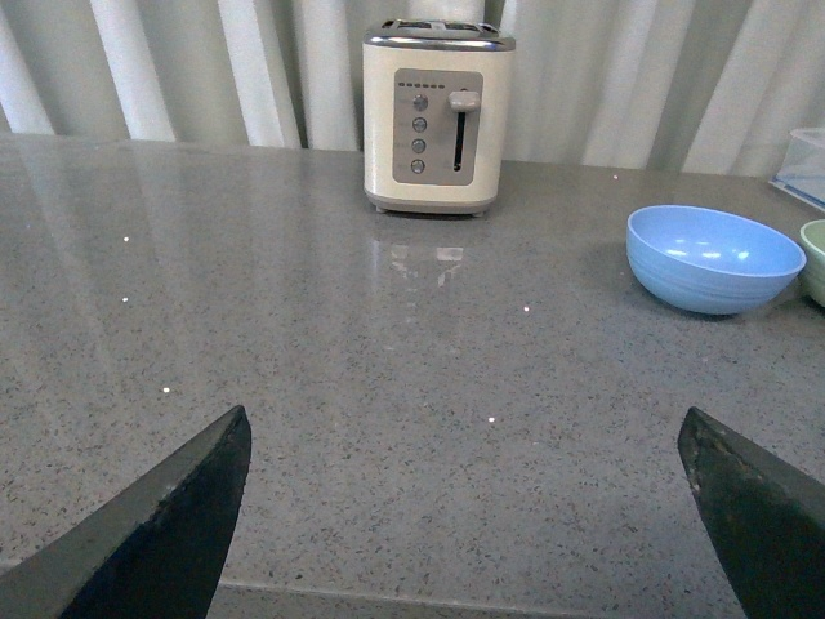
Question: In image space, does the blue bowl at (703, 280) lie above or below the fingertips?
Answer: above

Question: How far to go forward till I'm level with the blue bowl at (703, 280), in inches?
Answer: 10.1

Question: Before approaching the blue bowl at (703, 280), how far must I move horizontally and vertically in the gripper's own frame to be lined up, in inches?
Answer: right by 8.0, down by 3.7

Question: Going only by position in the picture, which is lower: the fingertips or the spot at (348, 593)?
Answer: the spot at (348, 593)

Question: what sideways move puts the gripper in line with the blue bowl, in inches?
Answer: right by 8.0

